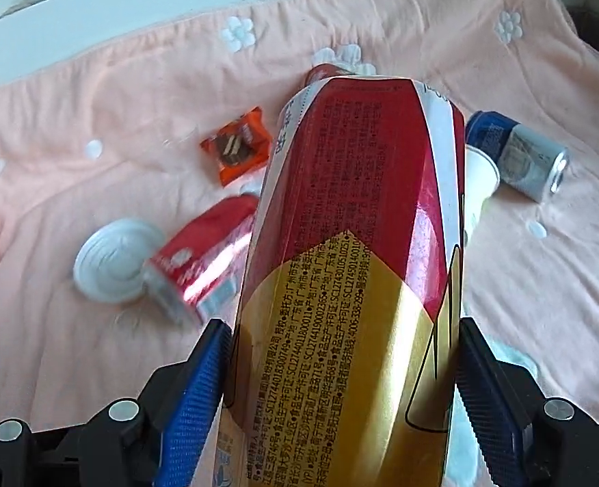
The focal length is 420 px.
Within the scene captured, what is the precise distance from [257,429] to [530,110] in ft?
1.862

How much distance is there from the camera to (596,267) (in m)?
0.323

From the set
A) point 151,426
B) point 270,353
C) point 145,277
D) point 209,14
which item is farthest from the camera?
point 209,14

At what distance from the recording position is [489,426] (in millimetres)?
82

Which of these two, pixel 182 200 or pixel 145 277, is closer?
pixel 145 277

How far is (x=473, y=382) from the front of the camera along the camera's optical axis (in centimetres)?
9.4

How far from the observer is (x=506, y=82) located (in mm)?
502

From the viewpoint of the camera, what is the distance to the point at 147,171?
0.466 m

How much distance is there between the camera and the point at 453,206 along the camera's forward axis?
0.362ft

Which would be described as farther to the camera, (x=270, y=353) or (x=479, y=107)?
(x=479, y=107)

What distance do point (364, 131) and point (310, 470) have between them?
90 millimetres

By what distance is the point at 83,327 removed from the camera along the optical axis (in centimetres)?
32.6

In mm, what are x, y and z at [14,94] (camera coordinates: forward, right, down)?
(386, -337, -163)

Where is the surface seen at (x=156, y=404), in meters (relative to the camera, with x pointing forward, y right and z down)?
(0.083, -0.031, 0.035)

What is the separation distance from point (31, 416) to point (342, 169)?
1.036ft

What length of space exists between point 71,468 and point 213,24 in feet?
1.535

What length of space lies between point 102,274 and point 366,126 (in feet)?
1.059

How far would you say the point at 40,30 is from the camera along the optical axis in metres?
0.369

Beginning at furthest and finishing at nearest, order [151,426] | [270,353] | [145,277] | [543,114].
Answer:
[543,114], [145,277], [270,353], [151,426]

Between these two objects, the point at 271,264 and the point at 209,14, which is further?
the point at 209,14

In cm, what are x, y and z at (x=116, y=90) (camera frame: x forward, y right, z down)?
(42.3, -21.1, -16.8)

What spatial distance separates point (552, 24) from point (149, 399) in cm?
62.1

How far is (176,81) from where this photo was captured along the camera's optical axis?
1.446 ft
